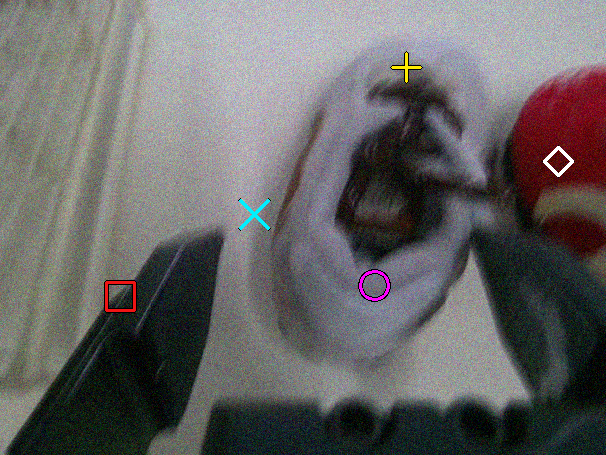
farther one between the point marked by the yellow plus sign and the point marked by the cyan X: the point marked by the cyan X
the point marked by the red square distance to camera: 0.067 m
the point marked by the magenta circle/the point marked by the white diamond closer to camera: the point marked by the magenta circle
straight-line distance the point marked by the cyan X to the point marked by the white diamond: 0.116 m
